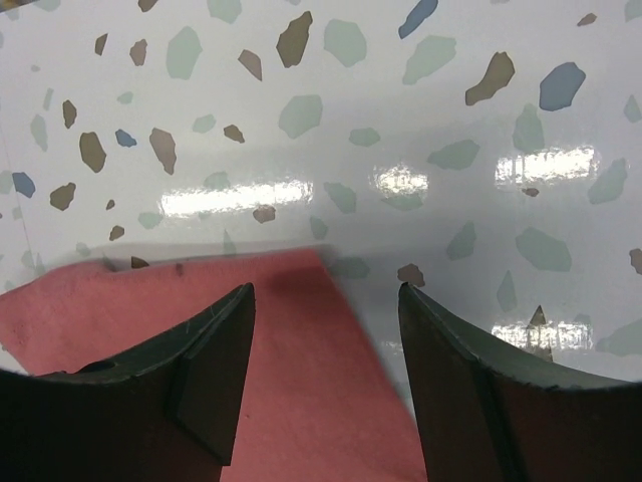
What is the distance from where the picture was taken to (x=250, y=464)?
196 millimetres

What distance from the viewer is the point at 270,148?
161 mm

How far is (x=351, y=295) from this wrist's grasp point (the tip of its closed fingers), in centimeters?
1.8

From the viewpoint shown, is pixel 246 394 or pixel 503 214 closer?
pixel 503 214

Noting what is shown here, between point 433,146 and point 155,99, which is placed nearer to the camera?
point 433,146

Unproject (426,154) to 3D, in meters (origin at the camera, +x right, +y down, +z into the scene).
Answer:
(0.036, -0.034, 0.145)

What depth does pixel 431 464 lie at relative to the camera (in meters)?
0.103

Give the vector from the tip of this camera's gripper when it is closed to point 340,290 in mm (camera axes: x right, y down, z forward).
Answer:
(6, 0, 15)

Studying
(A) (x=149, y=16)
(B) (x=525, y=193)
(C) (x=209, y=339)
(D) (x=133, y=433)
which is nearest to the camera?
(D) (x=133, y=433)

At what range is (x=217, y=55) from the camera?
0.160 metres

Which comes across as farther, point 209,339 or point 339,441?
point 339,441

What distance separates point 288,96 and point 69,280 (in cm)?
12.9

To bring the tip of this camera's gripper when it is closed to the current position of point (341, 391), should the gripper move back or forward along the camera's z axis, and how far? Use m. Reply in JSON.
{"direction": "forward", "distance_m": 0.024}

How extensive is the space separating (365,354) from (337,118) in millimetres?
97

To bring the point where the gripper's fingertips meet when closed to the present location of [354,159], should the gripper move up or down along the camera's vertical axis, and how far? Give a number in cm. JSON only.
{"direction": "up", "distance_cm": 5.2}

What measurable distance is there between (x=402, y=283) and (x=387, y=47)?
0.088m

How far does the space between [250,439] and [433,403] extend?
0.410ft

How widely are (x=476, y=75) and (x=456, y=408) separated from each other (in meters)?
0.110

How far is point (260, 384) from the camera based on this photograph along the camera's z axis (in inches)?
7.22

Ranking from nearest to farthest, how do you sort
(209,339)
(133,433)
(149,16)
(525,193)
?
(133,433)
(209,339)
(525,193)
(149,16)

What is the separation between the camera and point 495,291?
5.81 inches

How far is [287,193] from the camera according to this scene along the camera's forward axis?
16.3cm

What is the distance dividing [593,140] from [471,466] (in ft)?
0.369

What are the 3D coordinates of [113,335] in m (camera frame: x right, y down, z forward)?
(-0.099, 0.041, 0.180)

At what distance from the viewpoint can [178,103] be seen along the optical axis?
0.169 meters

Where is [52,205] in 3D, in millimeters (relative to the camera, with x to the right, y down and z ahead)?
(-141, -21, 199)

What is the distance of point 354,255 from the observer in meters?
0.160
